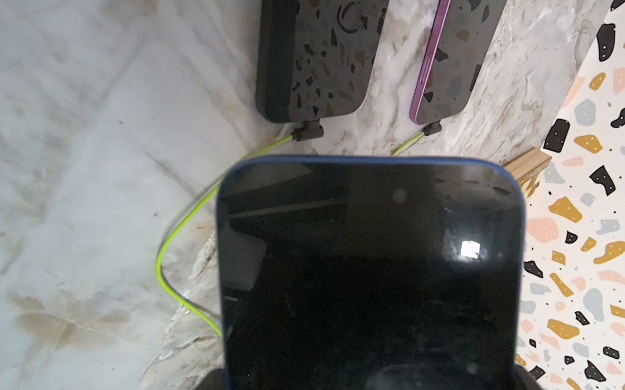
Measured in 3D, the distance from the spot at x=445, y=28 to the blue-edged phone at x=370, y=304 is 21.1 cm.
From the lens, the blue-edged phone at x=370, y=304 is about 7.5 cm away.
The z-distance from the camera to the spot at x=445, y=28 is 22.5 cm.
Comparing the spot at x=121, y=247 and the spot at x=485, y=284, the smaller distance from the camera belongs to the spot at x=485, y=284.
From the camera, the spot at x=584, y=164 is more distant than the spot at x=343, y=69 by 31.6 cm.
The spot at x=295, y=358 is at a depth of 7.9 cm.
